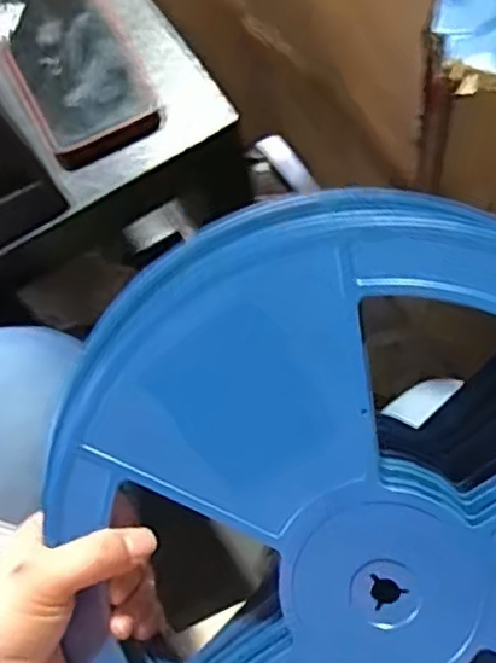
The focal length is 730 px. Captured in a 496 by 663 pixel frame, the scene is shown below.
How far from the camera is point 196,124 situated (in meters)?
0.507

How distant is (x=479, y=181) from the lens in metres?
0.562

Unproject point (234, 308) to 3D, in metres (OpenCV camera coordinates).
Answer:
(-0.004, -0.009, 0.331)

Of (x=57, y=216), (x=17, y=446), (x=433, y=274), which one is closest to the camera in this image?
(x=433, y=274)

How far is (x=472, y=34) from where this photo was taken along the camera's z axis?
67.7 cm

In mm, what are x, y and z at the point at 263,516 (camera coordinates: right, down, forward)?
(8, 86, 331)

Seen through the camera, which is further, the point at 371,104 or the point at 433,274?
the point at 371,104

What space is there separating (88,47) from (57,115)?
5.1cm

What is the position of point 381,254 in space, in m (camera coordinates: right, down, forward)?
(0.058, -0.032, 0.313)

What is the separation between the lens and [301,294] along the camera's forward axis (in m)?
0.322

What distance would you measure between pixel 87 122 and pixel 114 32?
0.066 metres

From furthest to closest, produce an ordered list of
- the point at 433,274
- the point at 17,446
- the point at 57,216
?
the point at 57,216 → the point at 17,446 → the point at 433,274

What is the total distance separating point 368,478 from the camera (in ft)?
1.035

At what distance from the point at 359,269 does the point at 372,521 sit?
0.111m

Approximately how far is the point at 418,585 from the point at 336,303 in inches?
5.21

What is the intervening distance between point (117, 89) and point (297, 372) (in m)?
0.279

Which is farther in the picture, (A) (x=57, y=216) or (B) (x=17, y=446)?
(A) (x=57, y=216)

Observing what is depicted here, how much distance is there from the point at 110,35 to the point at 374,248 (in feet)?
0.987

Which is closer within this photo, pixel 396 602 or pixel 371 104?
pixel 396 602

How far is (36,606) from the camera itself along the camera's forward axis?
33.3 cm

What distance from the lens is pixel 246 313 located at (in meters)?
0.330

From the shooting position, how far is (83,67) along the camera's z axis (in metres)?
0.528

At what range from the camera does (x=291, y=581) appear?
1.077ft
